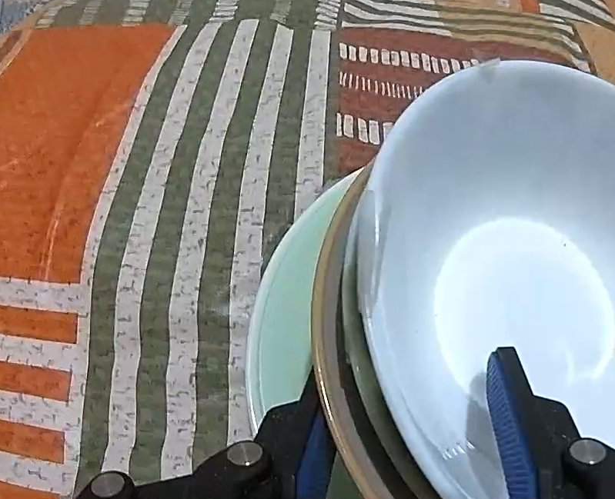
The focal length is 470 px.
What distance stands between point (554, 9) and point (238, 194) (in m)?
0.396

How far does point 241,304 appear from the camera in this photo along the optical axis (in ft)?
0.591

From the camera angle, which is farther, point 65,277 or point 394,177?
point 65,277

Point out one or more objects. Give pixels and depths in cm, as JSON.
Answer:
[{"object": "brown-rimmed dish", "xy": [332, 360], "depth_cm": 9.3}, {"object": "white bowl", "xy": [565, 268], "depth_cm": 14.4}, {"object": "pale green plate", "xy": [280, 316], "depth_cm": 15.0}]

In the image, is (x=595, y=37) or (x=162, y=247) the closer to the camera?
(x=162, y=247)

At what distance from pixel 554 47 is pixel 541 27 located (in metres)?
0.031

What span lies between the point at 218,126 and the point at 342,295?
161mm

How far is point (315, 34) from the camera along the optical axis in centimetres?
27.7

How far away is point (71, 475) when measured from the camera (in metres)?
0.144

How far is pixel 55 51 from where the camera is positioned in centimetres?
25.9

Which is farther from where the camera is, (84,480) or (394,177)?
(84,480)

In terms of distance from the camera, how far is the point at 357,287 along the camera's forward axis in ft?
0.293

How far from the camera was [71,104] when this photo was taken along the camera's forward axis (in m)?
0.234

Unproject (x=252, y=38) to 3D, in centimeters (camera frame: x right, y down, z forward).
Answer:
(-3.9, -12.9, 27.2)

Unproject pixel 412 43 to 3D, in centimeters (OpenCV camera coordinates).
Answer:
(6.2, -13.2, 27.6)

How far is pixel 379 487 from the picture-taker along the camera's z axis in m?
0.084

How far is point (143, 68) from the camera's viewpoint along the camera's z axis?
25.2 centimetres
